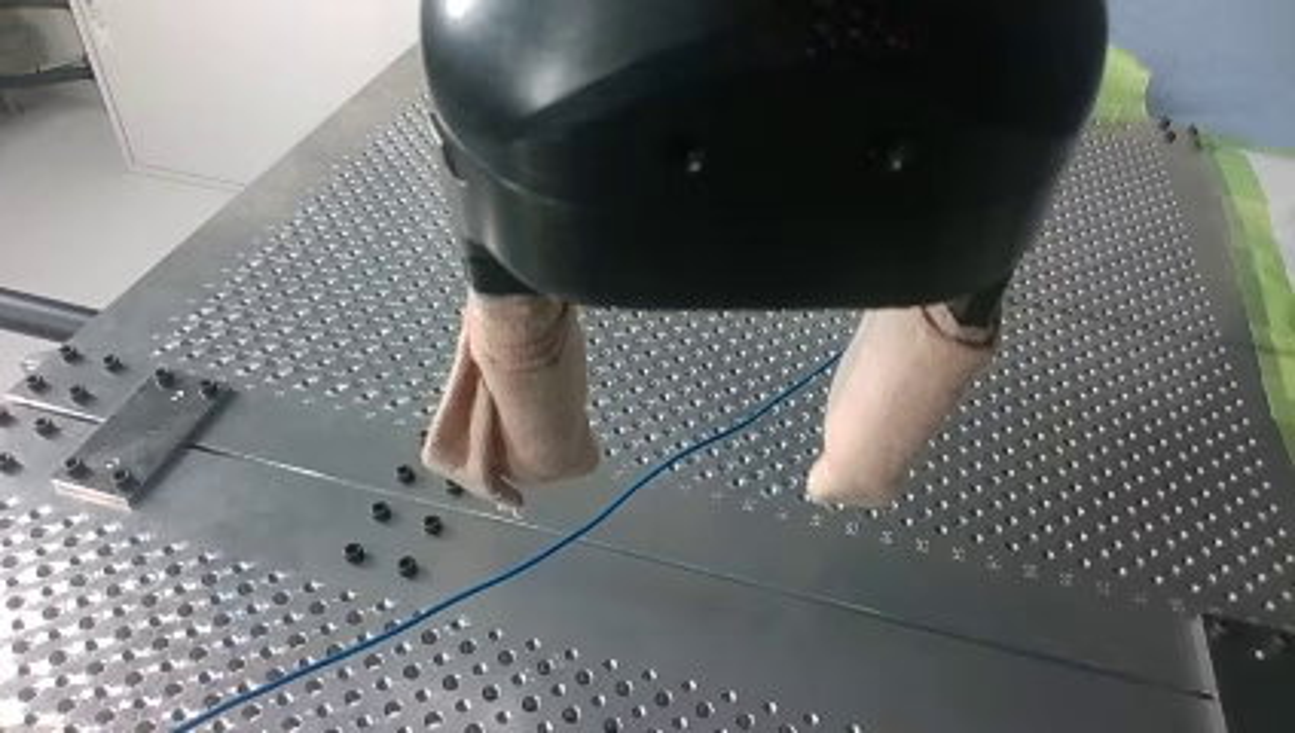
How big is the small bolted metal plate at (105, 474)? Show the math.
Physical size: about 9.8 cm
Edges: (85, 497), (204, 378)
Apparent size = sqrt((204 - 85)^2 + (497 - 378)^2) = 168 px
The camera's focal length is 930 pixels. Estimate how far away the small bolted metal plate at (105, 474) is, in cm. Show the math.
Distance from the camera = focal length * physical size / apparent size = 930 * 9.8 / 168 = 54.2 cm
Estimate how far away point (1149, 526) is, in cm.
55.2
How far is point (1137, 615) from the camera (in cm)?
50.3
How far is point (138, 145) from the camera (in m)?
2.043
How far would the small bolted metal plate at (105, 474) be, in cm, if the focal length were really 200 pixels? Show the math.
Distance from the camera = focal length * physical size / apparent size = 200 * 9.8 / 168 = 11.7 cm
